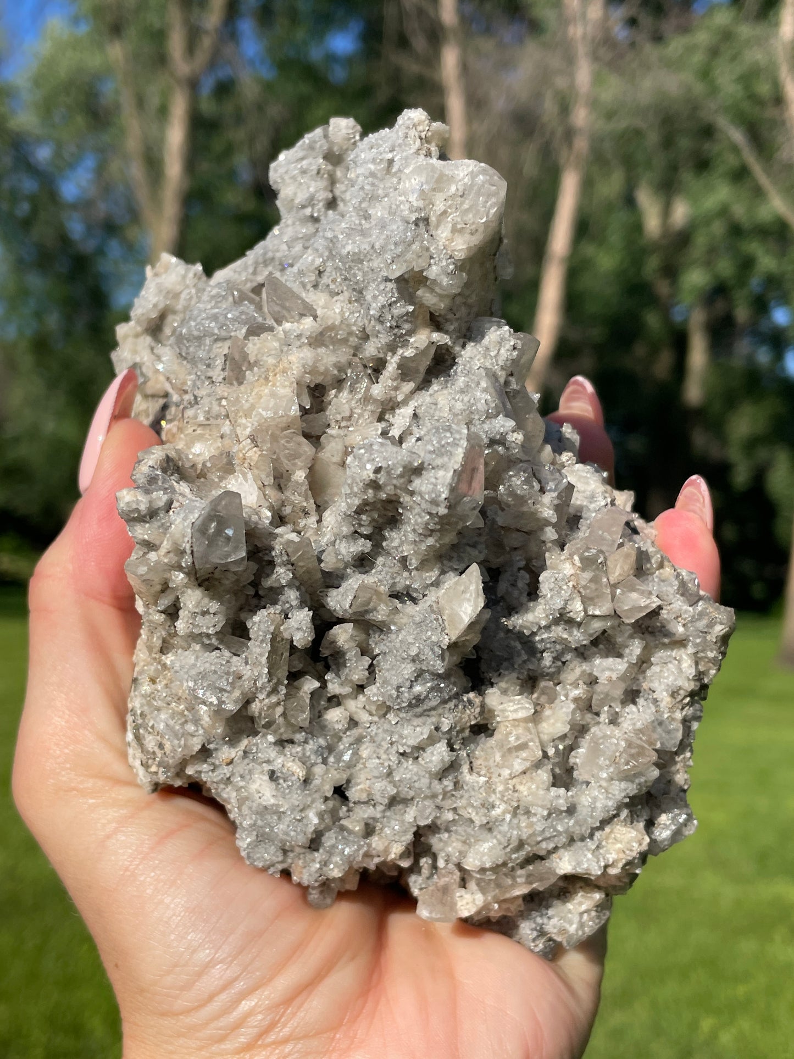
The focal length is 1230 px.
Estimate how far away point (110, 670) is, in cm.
23.1
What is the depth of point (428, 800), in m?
0.214
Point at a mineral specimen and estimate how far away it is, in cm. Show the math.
Position in the image: (400, 567)
Opposite edges: (273, 167), (534, 949)
Apparent size = √((534 - 273)² + (949 - 167)²) = 824 px
Real size ≈ 14.3 cm
Distance from the camera = focal length × real size / apparent size = 1230 × 14.3 / 824 = 21.3 cm
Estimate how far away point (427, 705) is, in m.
0.209
